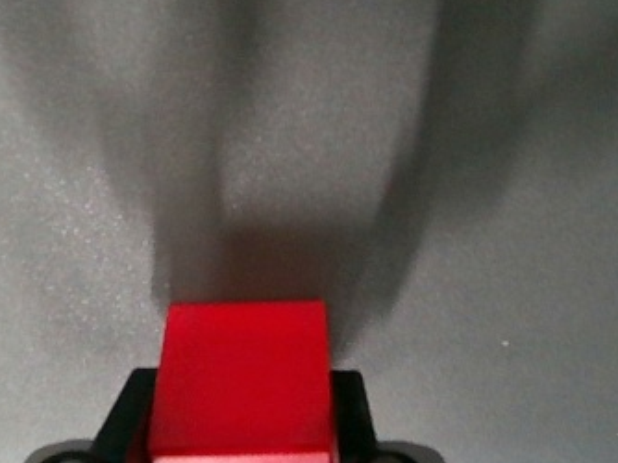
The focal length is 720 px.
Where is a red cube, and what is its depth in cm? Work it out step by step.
Location: (243, 425)
Opposite edges: (151, 422), (331, 417)
Apparent span = √((331 − 151)² + (422 − 417)²) = 180 px
Physical span ≈ 3.4 cm
Distance from the camera = focal length × physical span ÷ apparent span = 720 × 3.4 ÷ 180 = 13.6 cm
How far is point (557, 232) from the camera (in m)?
0.144
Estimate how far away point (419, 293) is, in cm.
15.4
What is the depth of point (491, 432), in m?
0.187
